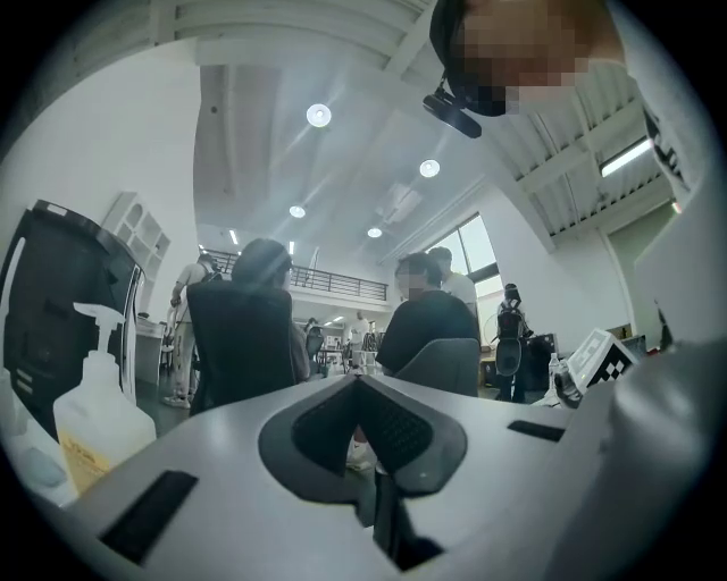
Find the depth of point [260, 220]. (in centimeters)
537.7 cm

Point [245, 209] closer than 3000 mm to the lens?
no

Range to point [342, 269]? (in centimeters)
668.8 cm

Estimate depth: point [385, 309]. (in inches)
271.4 in

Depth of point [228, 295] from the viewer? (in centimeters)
46.6 cm

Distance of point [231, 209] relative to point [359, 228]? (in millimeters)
4715 mm

